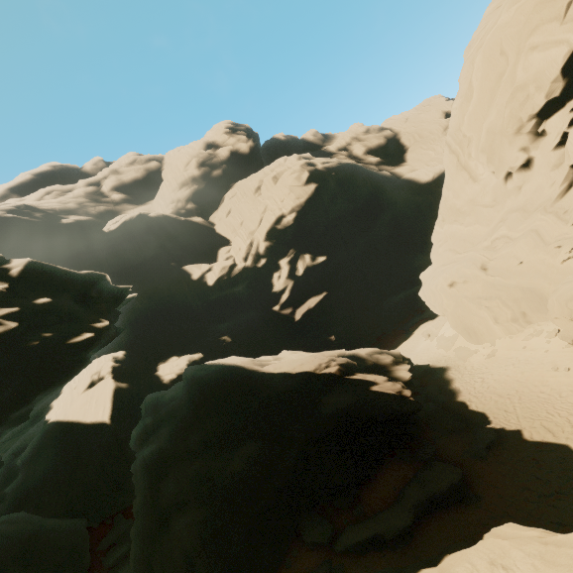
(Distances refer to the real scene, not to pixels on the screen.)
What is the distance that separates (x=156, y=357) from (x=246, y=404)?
31209 millimetres

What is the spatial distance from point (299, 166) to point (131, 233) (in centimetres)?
3583

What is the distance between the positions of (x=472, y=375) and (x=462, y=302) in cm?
610

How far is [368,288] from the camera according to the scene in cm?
5624

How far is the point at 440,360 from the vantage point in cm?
2922

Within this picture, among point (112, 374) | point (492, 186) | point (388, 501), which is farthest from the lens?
point (112, 374)

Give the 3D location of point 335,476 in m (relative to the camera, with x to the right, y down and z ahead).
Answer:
(2.41, 9.30, 15.96)

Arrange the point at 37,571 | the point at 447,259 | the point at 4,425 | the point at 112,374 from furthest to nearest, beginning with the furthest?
the point at 112,374 > the point at 447,259 > the point at 37,571 > the point at 4,425

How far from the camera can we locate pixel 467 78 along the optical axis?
83.2 feet

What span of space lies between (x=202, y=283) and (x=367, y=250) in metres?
30.8

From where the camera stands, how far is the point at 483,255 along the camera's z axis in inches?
1032

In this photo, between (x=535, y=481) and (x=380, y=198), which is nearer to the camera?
(x=535, y=481)

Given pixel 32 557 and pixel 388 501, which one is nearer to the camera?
pixel 388 501

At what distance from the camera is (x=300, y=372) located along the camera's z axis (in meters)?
20.4

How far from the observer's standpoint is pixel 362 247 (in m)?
60.4

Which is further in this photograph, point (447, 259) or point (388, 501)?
point (447, 259)

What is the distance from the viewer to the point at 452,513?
44.6ft

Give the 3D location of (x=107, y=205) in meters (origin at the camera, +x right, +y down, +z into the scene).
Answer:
(-42.56, -19.36, 74.77)

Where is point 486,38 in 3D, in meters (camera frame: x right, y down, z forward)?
(14.72, -18.33, 22.72)

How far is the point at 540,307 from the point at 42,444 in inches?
1847

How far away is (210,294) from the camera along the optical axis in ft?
183

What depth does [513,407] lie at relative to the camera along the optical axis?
17994 millimetres

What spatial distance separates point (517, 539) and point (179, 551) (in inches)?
572
